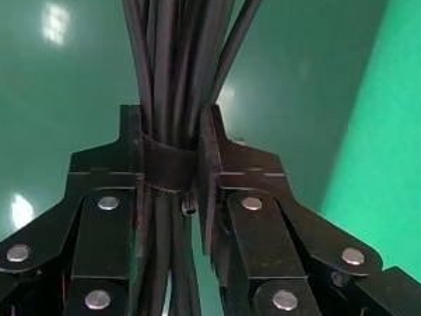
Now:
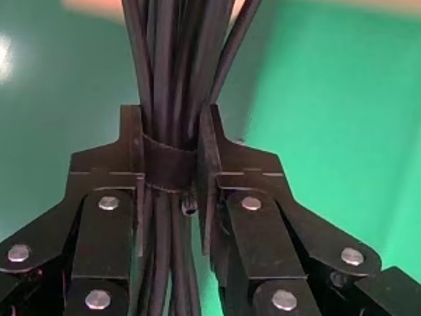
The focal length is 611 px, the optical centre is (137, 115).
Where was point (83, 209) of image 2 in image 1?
on the gripper
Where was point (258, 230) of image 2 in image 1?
on the gripper
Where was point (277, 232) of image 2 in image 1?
on the gripper
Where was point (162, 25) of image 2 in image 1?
on the gripper
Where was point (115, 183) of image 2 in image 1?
on the gripper
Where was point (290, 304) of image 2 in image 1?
on the gripper
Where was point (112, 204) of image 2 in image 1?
on the gripper
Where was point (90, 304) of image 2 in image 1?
on the gripper
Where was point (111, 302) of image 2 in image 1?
on the gripper
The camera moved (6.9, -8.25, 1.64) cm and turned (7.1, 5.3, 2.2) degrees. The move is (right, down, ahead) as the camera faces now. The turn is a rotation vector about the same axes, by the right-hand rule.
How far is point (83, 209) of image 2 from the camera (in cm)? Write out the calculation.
Same point in image 1: it moves with the camera, so can't triangulate
Estimated depth ≈ 12.4 cm
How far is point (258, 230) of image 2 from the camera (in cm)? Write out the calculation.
Same point in image 1: it moves with the camera, so can't triangulate
Estimated depth ≈ 11.3 cm
